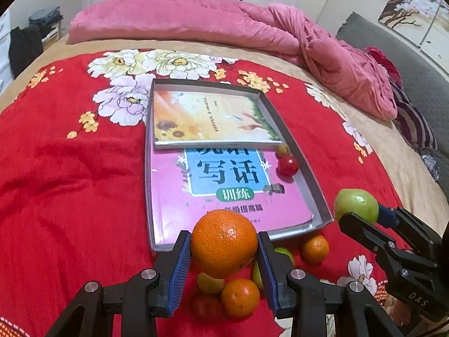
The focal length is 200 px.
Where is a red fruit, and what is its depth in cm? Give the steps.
Position in the image: (287, 164)
Edges: (288, 155), (288, 176)
Apparent size = 176 − 155 = 21 px
Physical size ≈ 3.2 cm
Depth = focal length × physical size / apparent size = 200 × 3.2 / 21 = 30.5 cm
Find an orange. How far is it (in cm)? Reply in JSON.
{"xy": [223, 240], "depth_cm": 10.1}
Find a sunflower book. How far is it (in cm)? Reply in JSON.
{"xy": [187, 119], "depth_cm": 29.4}
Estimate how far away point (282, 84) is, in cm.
45.9
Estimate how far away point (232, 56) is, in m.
0.534
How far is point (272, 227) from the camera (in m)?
0.240
